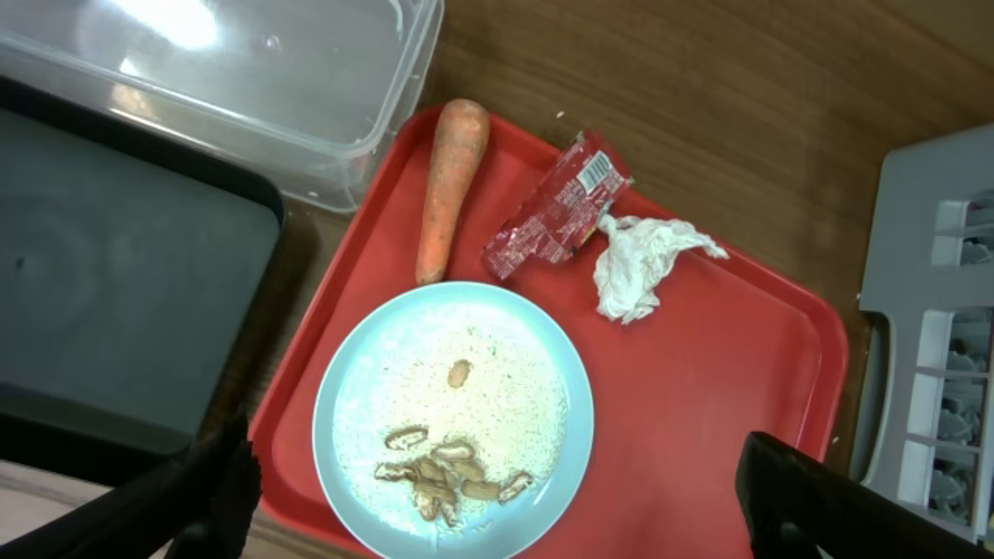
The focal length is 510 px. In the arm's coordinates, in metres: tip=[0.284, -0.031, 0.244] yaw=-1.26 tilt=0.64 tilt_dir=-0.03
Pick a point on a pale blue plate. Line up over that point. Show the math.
Pale blue plate: at (519, 522)
Spot straight below the gripper: (403, 381)
Offset right in the picture ≈ 0.081 m
Offset up in the picture ≈ -0.094 m
Picture right, in the arm's axes = (cos(yaw), sin(yaw)) = (cos(-1.26), sin(-1.26)) = (0.306, -0.952)
Picture up, in the arm's axes = (-sin(yaw), cos(yaw)) = (0.952, 0.306)
Move = offset right · picture right + offset up · picture up = 0.081 · (0.306, -0.952) + (-0.094) · (0.952, 0.306) = (-0.065, -0.106) m
Target = tip + move = (0.284, -0.031) + (-0.065, -0.106) = (0.219, -0.137) m
Distance to move = √((-0.065)² + (-0.106)²) = 0.124 m
Already lined up (within 0.02 m)? 0.124 ≥ 0.02, so no
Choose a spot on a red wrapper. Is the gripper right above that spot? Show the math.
Red wrapper: at (550, 225)
Spot straight below the gripper: (403, 381)
Offset right in the picture ≈ 0.097 m
Offset up in the picture ≈ 0.108 m
Picture right, in the arm's axes = (cos(yaw), sin(yaw)) = (cos(-1.26), sin(-1.26)) = (0.306, -0.952)
Picture up, in the arm's axes = (-sin(yaw), cos(yaw)) = (0.952, 0.306)
Move = offset right · picture right + offset up · picture up = 0.097 · (0.306, -0.952) + 0.108 · (0.952, 0.306) = (0.132, -0.059) m
Target = tip + move = (0.284, -0.031) + (0.132, -0.059) = (0.416, -0.090) m
Distance to move = √(0.132² + (-0.059)²) = 0.145 m
Lined up (within 0.02 m)? 0.145 ≥ 0.02, so no
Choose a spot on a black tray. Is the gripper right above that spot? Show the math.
Black tray: at (143, 224)
Spot straight below the gripper: (403, 381)
Offset right in the picture ≈ -0.163 m
Offset up in the picture ≈ 0.095 m
Picture right, in the arm's axes = (cos(yaw), sin(yaw)) = (cos(-1.26), sin(-1.26)) = (0.306, -0.952)
Picture up, in the arm's axes = (-sin(yaw), cos(yaw)) = (0.952, 0.306)
Move = offset right · picture right + offset up · picture up = -0.163 · (0.306, -0.952) + 0.095 · (0.952, 0.306) = (0.041, 0.184) m
Target = tip + move = (0.284, -0.031) + (0.041, 0.184) = (0.325, 0.153) m
Distance to move = √(0.041² + 0.184²) = 0.189 m
Lined up (within 0.02 m)? 0.189 ≥ 0.02, so no
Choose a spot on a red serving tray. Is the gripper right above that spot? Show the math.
Red serving tray: at (722, 367)
Spot straight below the gripper: (403, 381)
Offset right in the picture ≈ 0.254 m
Offset up in the picture ≈ 0.010 m
Picture right, in the arm's axes = (cos(yaw), sin(yaw)) = (cos(-1.26), sin(-1.26)) = (0.306, -0.952)
Picture up, in the arm's axes = (-sin(yaw), cos(yaw)) = (0.952, 0.306)
Move = offset right · picture right + offset up · picture up = 0.254 · (0.306, -0.952) + 0.010 · (0.952, 0.306) = (0.087, -0.239) m
Target = tip + move = (0.284, -0.031) + (0.087, -0.239) = (0.371, -0.270) m
Distance to move = √(0.087² + (-0.239)²) = 0.254 m
Lined up (within 0.02 m)? 0.254 ≥ 0.02, so no
